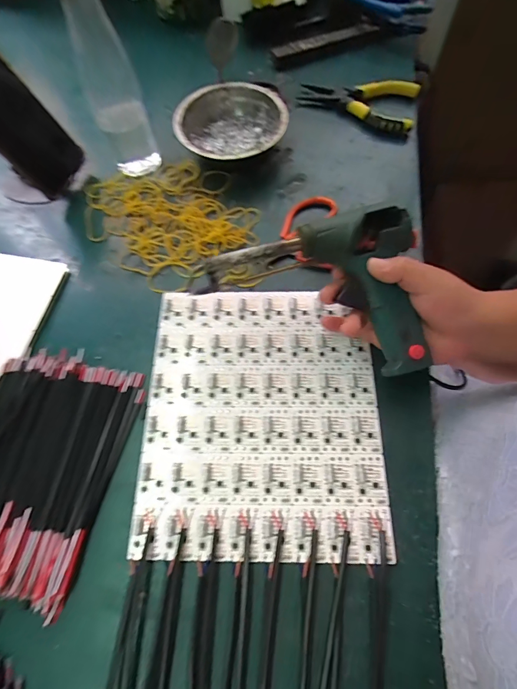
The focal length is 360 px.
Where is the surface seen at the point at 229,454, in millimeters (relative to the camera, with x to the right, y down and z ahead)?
(-25, 94, 312)

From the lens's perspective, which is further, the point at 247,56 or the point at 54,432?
the point at 247,56

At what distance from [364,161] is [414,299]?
227 millimetres

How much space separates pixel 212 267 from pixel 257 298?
3.29 inches

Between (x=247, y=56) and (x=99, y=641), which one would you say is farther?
(x=247, y=56)

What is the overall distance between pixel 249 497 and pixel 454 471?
0.546 feet

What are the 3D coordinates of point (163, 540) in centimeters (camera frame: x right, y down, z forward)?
(-7.4, 15.4, 28.6)

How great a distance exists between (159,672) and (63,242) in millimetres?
402

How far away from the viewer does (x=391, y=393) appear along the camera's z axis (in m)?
0.32

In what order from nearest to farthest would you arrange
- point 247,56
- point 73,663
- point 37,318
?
point 73,663 < point 37,318 < point 247,56

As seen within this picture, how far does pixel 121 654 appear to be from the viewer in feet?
0.85

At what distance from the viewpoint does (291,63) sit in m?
0.48

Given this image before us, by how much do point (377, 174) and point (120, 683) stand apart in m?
0.52

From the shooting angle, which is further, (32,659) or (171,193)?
(171,193)

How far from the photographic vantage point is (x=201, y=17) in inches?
20.93

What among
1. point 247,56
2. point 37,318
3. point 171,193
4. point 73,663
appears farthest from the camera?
point 247,56

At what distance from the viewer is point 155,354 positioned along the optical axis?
0.35 m

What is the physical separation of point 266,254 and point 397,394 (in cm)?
16.5

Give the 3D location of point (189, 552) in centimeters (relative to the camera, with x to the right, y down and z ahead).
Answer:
(-5.4, 16.1, 28.3)

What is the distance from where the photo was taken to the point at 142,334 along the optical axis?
14.16 inches

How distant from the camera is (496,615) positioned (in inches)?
7.26

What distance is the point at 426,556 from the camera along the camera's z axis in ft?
0.91

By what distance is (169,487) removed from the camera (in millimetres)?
302
